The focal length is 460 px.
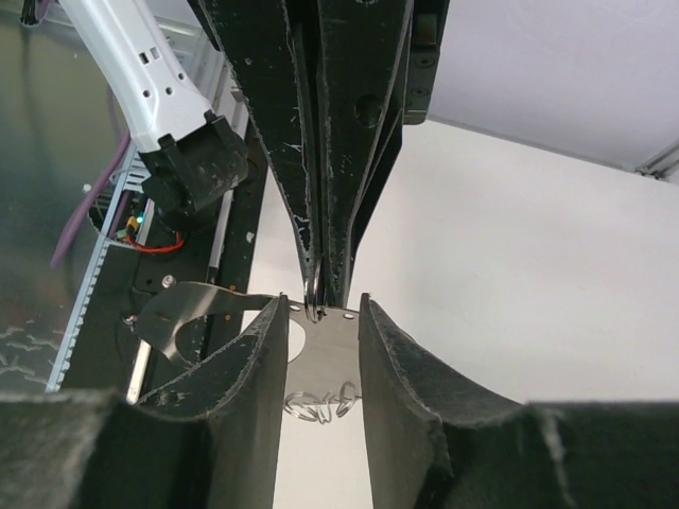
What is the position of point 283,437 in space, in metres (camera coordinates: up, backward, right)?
(-0.179, -0.446, -0.055)

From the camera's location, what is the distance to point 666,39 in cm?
62.9

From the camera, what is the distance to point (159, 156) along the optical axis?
382mm

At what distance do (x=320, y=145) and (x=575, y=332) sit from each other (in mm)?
578

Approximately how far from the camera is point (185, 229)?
48.7 centimetres

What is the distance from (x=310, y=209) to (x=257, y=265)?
384 millimetres

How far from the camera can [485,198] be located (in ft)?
2.176

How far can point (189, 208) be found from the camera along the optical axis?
40.8cm

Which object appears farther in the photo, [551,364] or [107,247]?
[551,364]

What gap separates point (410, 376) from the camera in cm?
8.3

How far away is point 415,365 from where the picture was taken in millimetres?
90

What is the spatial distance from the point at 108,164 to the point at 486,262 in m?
0.482

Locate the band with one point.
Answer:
[324,351]

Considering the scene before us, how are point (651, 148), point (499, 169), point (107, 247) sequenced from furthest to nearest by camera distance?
point (651, 148) → point (499, 169) → point (107, 247)

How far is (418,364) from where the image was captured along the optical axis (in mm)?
90

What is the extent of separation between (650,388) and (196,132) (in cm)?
62.9

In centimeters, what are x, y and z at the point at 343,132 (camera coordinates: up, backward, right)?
(3.4, -12.8, 0.1)

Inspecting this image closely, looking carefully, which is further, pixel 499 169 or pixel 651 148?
pixel 651 148
